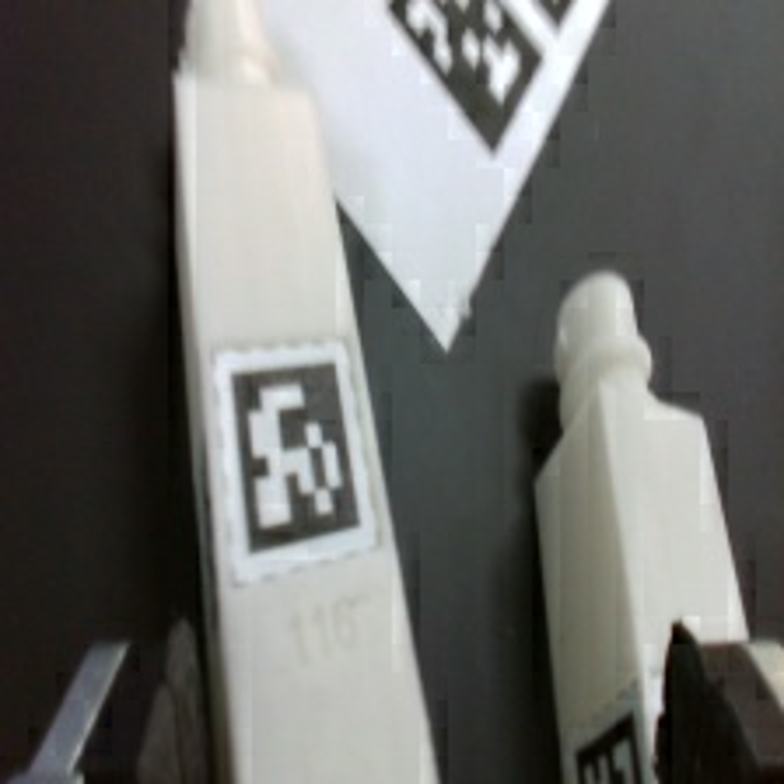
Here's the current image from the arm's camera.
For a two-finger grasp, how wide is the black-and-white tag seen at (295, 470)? 2.4 cm
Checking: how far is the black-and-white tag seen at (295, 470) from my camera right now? 9.7 cm
